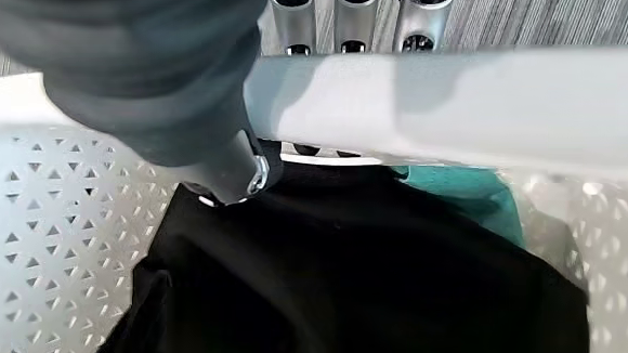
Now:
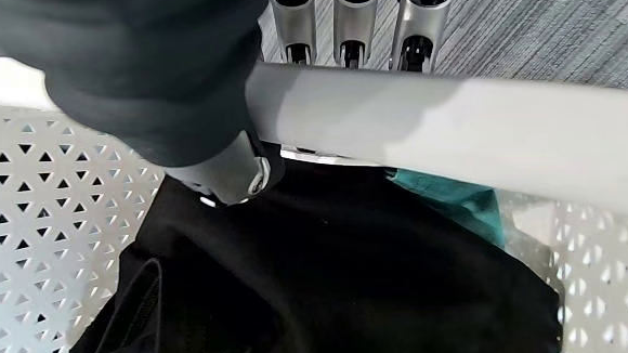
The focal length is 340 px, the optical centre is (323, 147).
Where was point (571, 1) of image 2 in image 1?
hidden
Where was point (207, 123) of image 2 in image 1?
on the gripper
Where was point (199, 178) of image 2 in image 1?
on the gripper
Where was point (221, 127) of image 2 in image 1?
on the gripper
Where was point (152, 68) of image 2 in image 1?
on the gripper
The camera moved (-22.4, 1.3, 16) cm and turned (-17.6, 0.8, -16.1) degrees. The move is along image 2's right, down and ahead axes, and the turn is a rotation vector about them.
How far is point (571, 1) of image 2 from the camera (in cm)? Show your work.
Same point in image 1: hidden, so can't triangulate
Estimated depth ≈ 54.9 cm
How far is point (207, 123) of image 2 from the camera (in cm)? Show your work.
Same point in image 1: it moves with the camera, so can't triangulate
Estimated depth ≈ 7.4 cm
